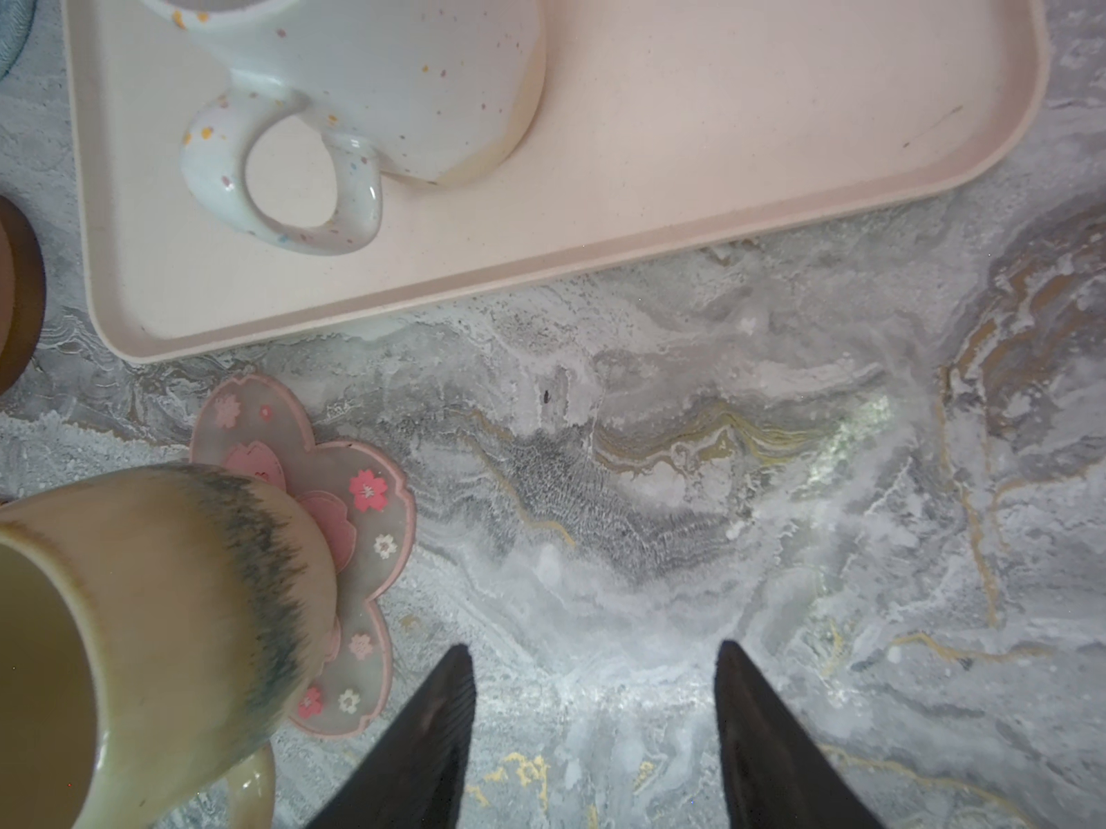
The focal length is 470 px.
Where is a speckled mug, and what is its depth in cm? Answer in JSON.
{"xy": [414, 79], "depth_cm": 12.2}
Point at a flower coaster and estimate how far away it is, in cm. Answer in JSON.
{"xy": [252, 436], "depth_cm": 21.1}
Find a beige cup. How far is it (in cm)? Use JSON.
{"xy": [128, 606], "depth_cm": 11.9}
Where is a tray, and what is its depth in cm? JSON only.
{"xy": [727, 119], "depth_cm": 16.8}
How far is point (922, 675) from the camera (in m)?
0.156
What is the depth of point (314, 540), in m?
0.177
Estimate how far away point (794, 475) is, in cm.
16.5
